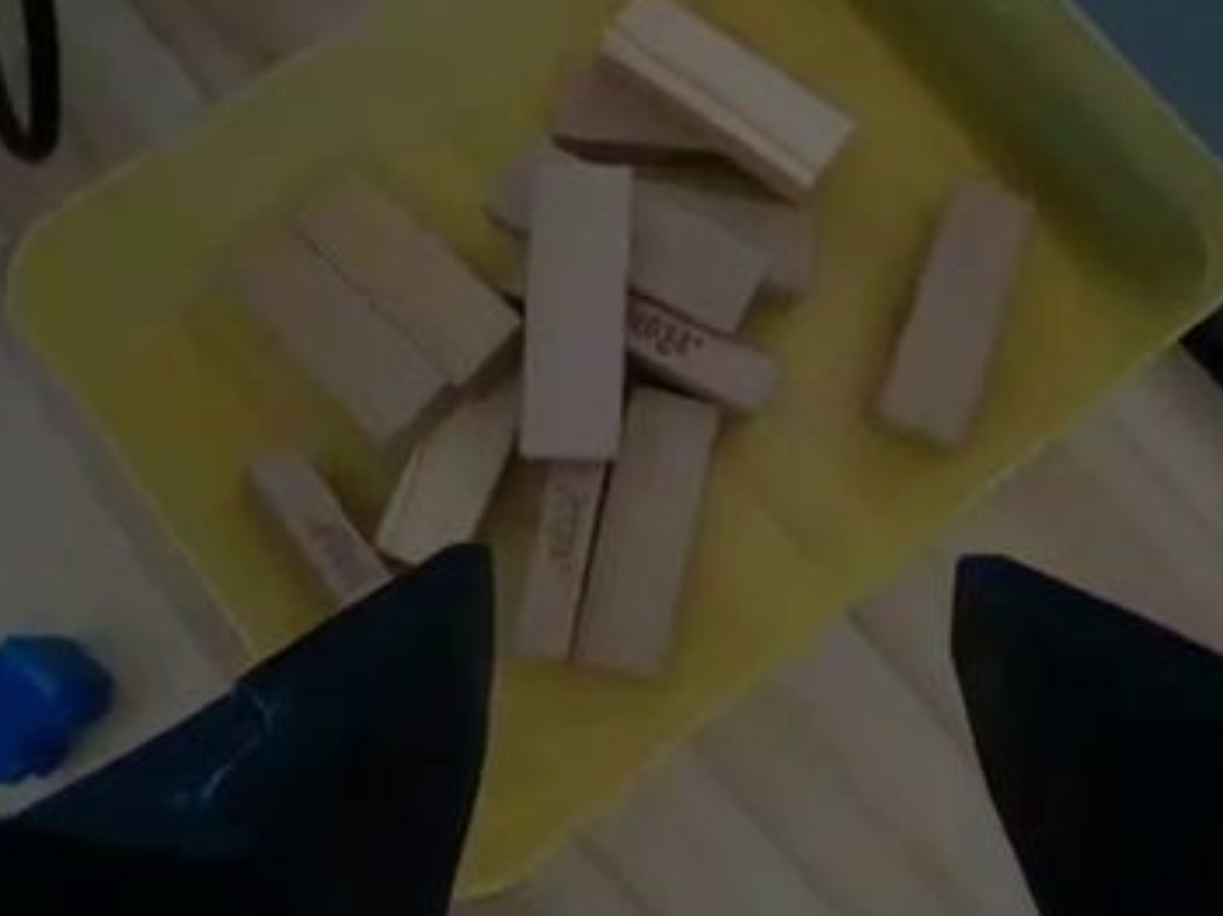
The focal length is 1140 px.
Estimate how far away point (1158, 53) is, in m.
1.324
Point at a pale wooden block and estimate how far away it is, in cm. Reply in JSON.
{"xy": [367, 238], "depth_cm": 31.2}
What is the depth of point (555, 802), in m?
0.302
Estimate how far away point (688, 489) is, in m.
0.304
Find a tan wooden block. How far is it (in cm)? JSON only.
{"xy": [336, 336], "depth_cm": 30.3}
